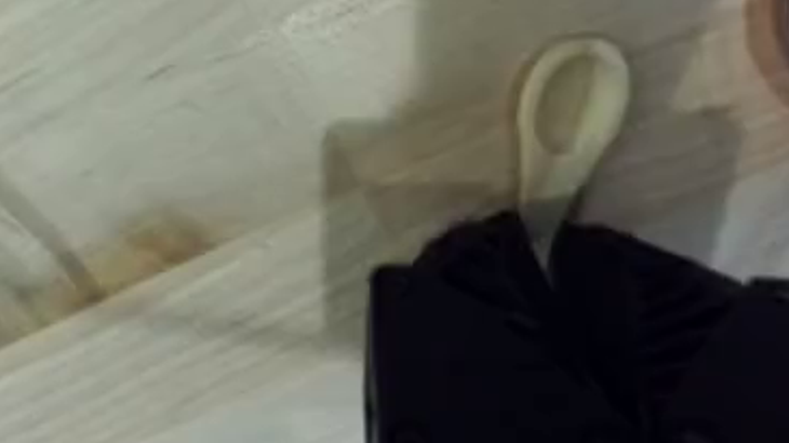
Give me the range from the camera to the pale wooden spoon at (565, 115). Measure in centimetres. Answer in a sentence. Seen from the camera, the pale wooden spoon at (565, 115) lies at a depth of 19.7 cm.
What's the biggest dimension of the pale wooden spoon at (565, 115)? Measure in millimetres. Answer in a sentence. The physical length of the pale wooden spoon at (565, 115) comes to roughly 46 mm.
